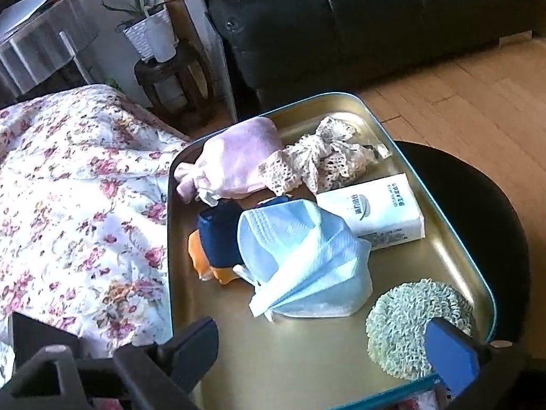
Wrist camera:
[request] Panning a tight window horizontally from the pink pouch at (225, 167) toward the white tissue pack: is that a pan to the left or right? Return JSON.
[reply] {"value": "right"}
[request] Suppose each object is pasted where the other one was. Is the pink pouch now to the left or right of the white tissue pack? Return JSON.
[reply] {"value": "right"}
